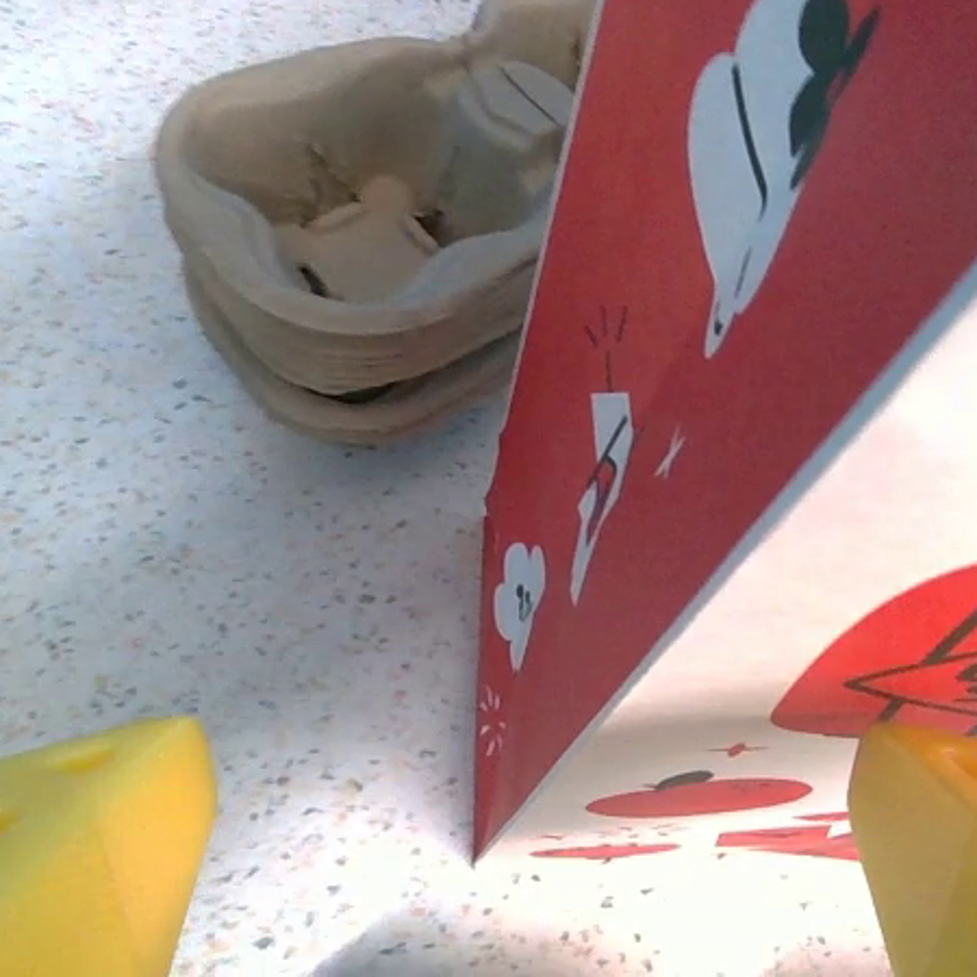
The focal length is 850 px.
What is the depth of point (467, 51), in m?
0.265
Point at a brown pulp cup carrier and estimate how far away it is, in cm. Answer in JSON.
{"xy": [357, 189], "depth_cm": 27.6}
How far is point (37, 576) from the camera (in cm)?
26.2
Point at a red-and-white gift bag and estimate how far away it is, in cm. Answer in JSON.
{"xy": [858, 439], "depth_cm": 5.7}
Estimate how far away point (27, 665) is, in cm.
24.8
